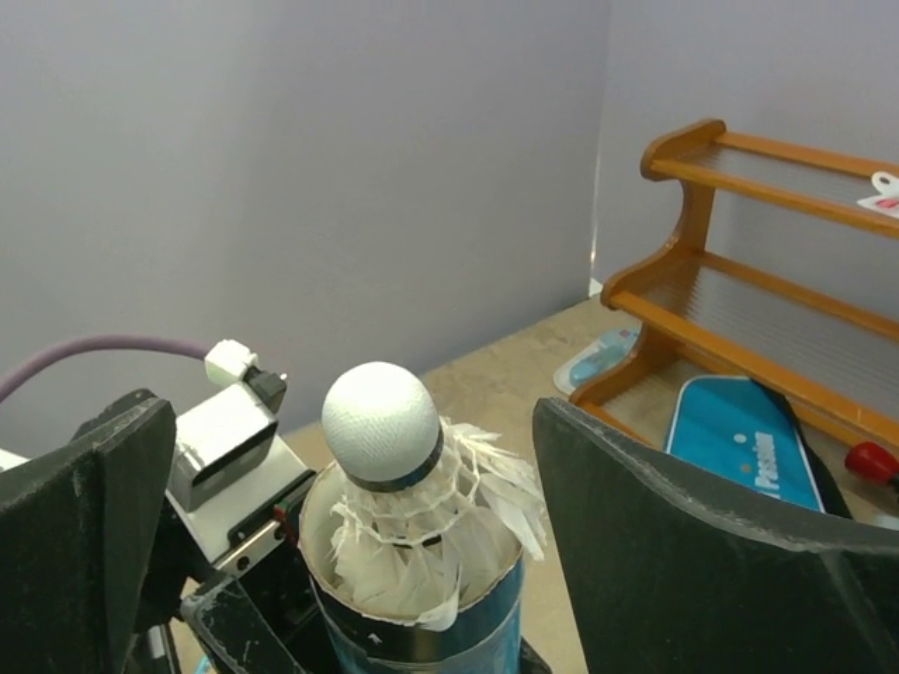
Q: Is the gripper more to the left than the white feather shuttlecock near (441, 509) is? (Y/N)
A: Y.
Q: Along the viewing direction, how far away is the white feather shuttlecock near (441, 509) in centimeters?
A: It's about 16 cm away.
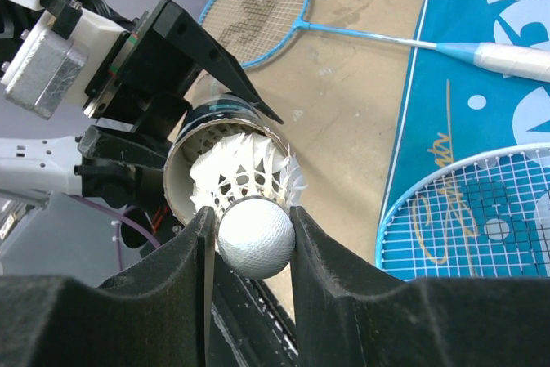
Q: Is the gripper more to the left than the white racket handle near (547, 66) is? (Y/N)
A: Y.
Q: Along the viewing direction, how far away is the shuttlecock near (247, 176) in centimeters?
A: It's about 15 cm away.
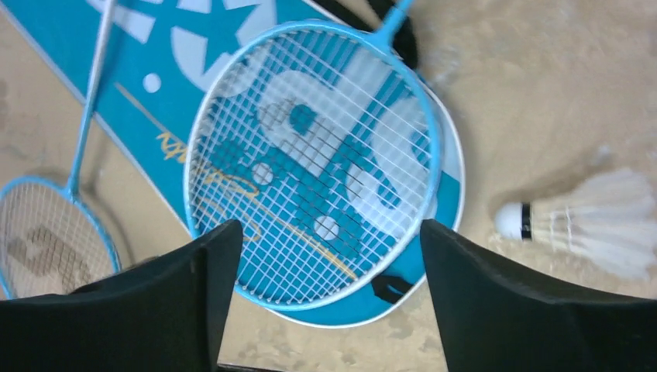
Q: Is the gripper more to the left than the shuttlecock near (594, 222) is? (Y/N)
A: Y.
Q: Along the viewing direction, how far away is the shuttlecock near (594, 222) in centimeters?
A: It's about 23 cm away.
